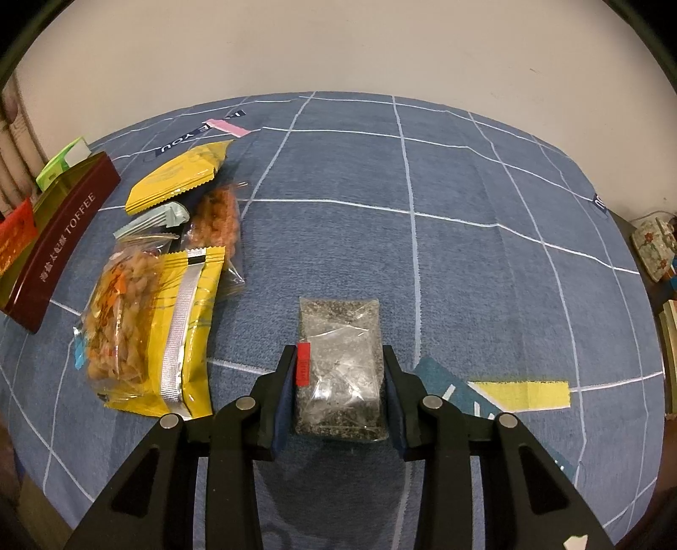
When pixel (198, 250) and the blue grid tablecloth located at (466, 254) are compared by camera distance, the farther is the blue grid tablecloth located at (466, 254).
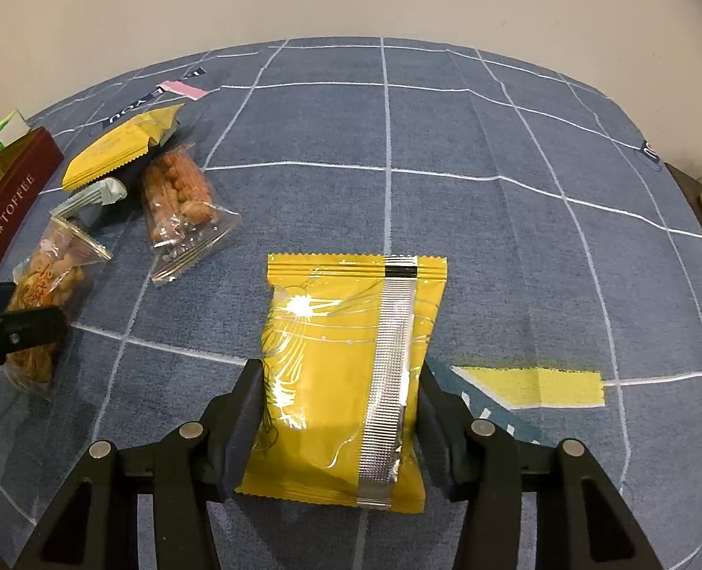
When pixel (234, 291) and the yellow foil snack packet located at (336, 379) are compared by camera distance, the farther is pixel (234, 291).
